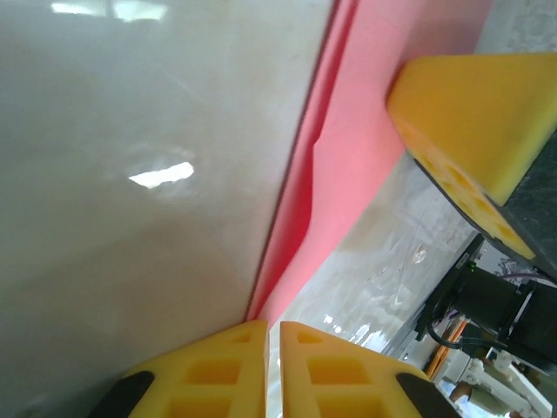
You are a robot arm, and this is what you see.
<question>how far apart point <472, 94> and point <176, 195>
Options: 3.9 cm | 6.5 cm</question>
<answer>6.5 cm</answer>
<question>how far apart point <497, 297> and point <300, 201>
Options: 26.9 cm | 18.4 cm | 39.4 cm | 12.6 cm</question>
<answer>39.4 cm</answer>
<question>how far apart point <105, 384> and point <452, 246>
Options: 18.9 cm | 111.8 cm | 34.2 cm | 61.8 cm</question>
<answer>34.2 cm</answer>
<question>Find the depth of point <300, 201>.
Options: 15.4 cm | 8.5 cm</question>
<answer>8.5 cm</answer>
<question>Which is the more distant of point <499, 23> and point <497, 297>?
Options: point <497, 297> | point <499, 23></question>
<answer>point <497, 297></answer>
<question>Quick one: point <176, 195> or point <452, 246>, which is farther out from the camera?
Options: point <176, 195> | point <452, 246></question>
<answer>point <452, 246></answer>
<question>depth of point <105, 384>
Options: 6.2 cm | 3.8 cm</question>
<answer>6.2 cm</answer>
